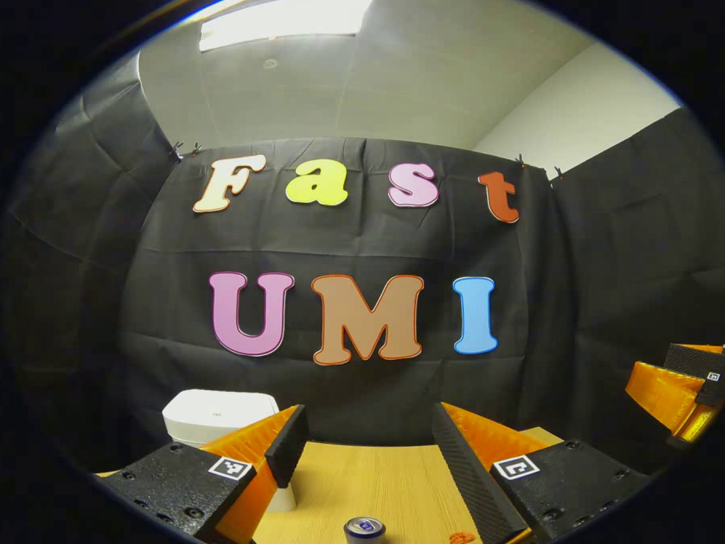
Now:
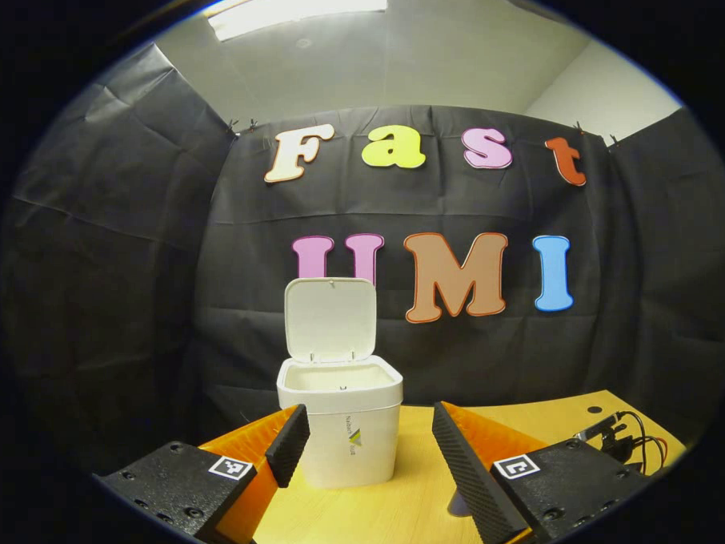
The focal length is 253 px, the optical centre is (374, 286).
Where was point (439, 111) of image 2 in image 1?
[373, 145]
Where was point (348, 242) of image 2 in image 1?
[260, 280]
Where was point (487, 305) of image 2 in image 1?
[401, 349]
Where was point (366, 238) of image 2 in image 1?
[278, 277]
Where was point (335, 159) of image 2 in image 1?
[261, 192]
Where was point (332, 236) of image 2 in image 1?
[246, 273]
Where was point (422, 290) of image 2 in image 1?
[330, 333]
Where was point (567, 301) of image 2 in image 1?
[491, 344]
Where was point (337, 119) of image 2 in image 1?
[271, 150]
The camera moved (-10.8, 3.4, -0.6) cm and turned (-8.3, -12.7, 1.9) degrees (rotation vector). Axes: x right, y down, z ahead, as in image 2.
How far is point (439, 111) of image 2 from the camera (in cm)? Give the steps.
Match in image 1: (373, 145)
Lens distortion: too large to triangulate
Depth by eye ≈ 75.2 cm
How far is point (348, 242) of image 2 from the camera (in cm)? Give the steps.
Match in image 1: (260, 280)
Lens distortion: too large to triangulate
Depth by eye ≈ 79.2 cm
